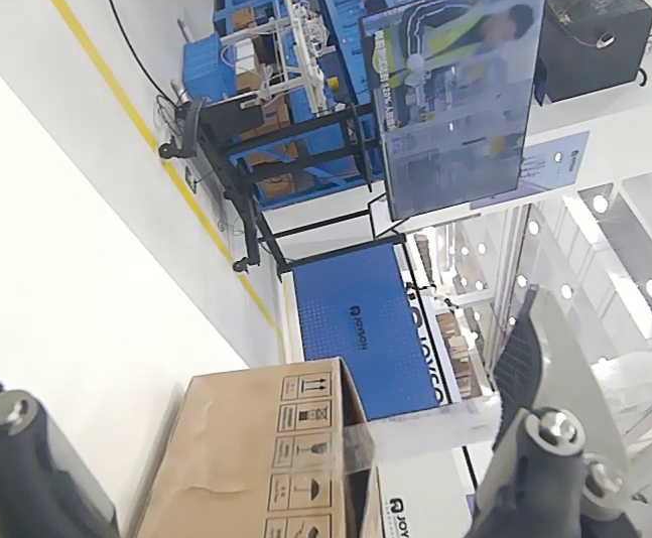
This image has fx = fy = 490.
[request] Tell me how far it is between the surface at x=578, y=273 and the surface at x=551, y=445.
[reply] About 648 cm.
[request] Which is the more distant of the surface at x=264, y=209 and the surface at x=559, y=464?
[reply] The surface at x=264, y=209.
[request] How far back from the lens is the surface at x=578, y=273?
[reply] About 584 cm.
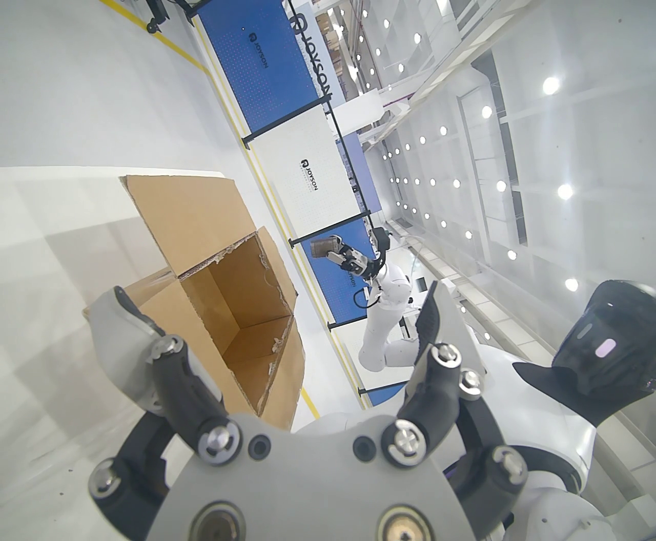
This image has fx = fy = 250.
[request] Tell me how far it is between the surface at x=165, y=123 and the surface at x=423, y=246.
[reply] About 732 cm.
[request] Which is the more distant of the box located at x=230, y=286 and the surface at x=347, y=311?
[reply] The surface at x=347, y=311.
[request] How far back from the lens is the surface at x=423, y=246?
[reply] About 752 cm.
